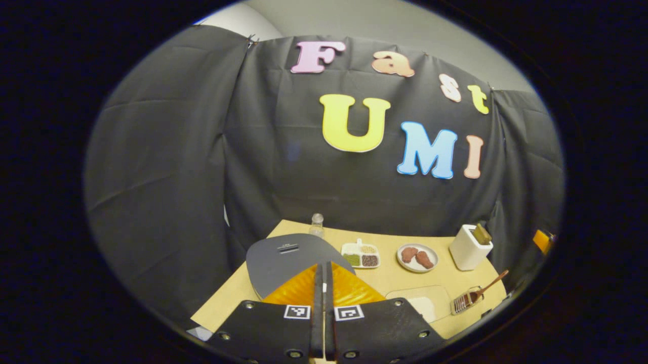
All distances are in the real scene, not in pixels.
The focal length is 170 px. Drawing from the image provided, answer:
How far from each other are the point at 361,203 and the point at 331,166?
284 millimetres

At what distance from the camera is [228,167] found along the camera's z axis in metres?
0.80

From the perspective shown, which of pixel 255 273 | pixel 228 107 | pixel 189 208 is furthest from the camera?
pixel 228 107

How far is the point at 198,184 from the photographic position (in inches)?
24.58

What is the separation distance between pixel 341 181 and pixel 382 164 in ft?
0.79

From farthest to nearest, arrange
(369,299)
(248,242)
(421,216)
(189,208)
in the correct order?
(248,242)
(421,216)
(189,208)
(369,299)

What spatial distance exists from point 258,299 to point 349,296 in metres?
0.49

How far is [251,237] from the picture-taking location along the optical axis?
100.0 cm

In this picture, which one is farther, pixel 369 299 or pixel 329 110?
pixel 329 110

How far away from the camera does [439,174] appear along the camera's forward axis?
0.79 metres

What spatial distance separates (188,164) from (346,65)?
0.99 metres

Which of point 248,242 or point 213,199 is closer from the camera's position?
point 213,199

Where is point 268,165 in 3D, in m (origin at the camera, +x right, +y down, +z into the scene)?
(-0.302, -0.128, 0.828)

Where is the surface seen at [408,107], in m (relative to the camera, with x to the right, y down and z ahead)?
(0.453, -0.481, 0.689)

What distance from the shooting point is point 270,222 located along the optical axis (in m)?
0.93

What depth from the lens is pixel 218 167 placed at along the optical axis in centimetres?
73.5

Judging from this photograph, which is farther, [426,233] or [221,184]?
[426,233]

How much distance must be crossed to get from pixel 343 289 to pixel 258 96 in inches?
38.16

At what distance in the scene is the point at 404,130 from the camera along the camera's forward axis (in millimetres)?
734

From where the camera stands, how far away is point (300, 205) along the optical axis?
35.30 inches

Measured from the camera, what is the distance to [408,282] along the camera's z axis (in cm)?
47.4

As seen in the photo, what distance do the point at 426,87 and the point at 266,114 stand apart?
932 millimetres

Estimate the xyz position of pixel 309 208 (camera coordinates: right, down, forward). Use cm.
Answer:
(-8.4, 13.8, 89.8)
